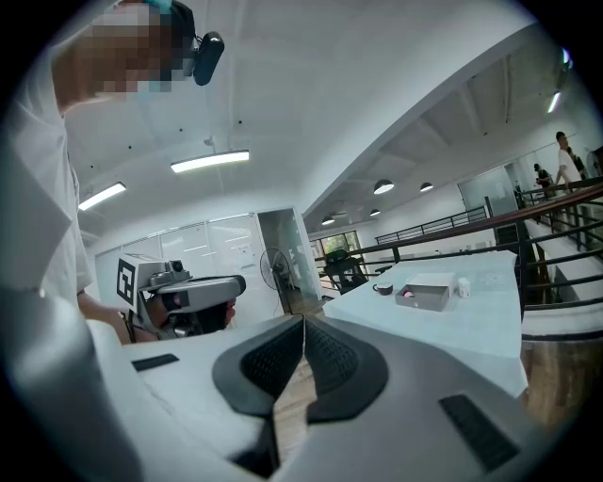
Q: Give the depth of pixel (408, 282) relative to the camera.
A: ~67.6 cm
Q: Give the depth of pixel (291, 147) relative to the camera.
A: ~299.0 cm
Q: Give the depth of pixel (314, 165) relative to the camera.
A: ~264.9 cm
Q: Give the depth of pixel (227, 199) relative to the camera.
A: ~297.0 cm
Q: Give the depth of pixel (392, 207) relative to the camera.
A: ~645.4 cm
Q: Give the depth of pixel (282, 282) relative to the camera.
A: ~263.4 cm
